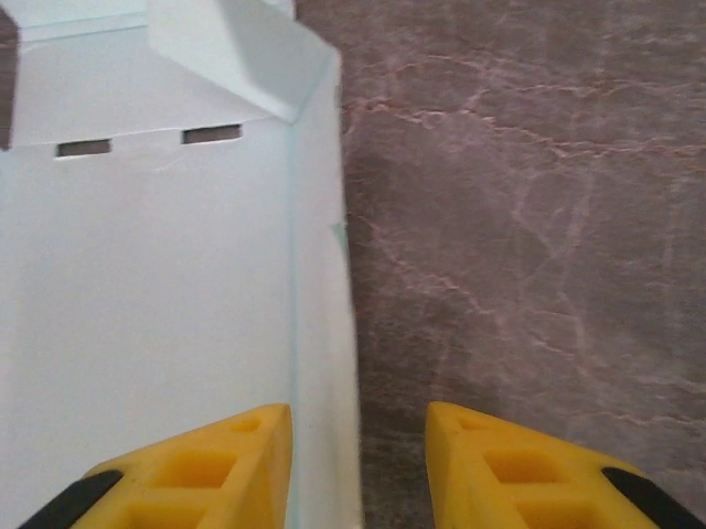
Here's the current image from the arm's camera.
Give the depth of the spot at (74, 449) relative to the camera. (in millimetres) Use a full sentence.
The distance between the lens and the spot at (74, 449) is 126 millimetres.
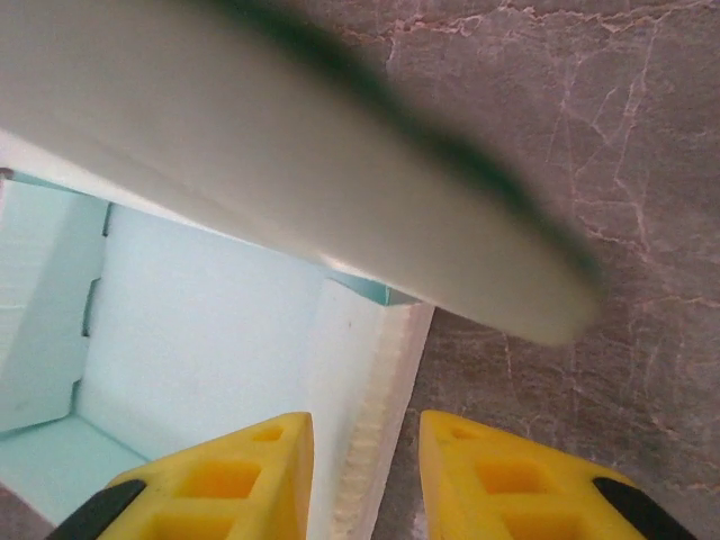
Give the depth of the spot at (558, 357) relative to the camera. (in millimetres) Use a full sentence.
The distance between the lens and the spot at (558, 357) is 117 millimetres.
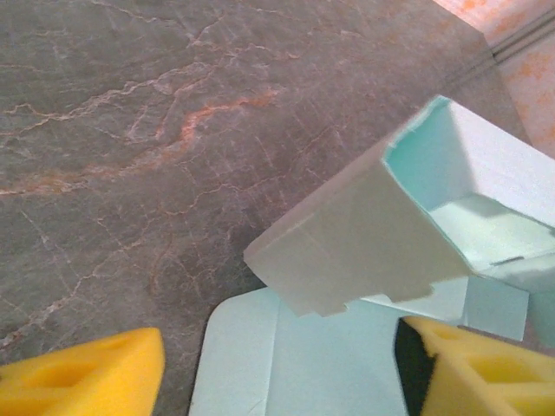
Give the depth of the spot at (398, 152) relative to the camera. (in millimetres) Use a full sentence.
The distance between the lens and the spot at (398, 152) is 118 millimetres.
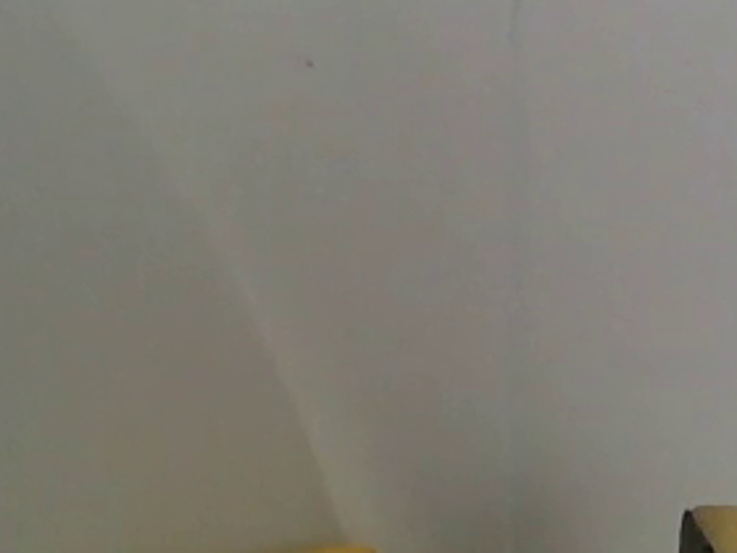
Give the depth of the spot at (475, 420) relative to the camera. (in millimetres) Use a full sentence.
The distance between the lens and the spot at (475, 420) is 99 millimetres.
